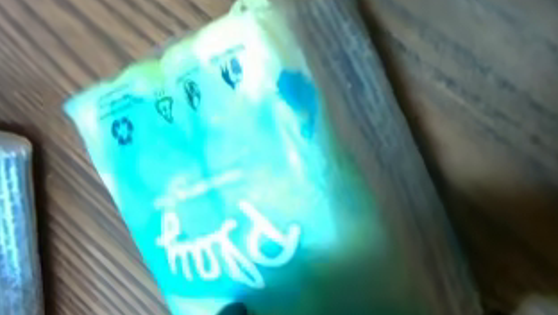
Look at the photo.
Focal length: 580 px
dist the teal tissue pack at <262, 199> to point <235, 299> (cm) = 2
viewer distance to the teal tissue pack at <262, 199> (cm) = 9
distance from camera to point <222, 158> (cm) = 9
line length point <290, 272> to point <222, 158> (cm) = 2
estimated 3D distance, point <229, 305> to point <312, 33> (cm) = 4
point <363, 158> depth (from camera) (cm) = 9
